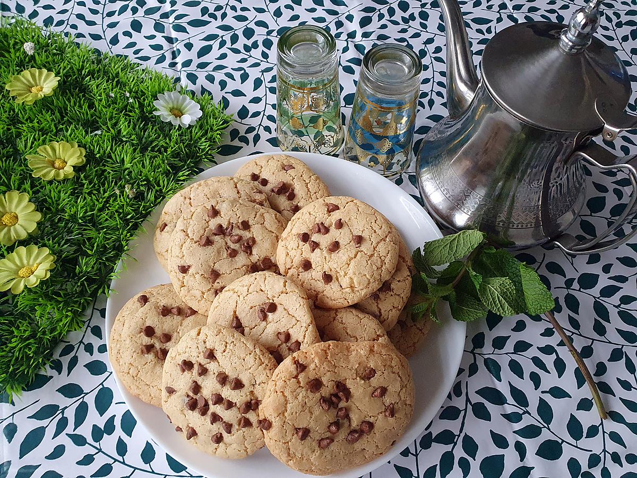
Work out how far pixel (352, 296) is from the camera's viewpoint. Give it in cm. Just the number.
50.9
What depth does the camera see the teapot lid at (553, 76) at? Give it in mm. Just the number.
493
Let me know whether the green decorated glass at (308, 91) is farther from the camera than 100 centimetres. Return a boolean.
false
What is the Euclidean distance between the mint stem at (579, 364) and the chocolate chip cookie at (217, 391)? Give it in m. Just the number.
0.258
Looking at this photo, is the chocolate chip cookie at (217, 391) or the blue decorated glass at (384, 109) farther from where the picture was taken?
blue decorated glass
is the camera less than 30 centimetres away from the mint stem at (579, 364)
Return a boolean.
false
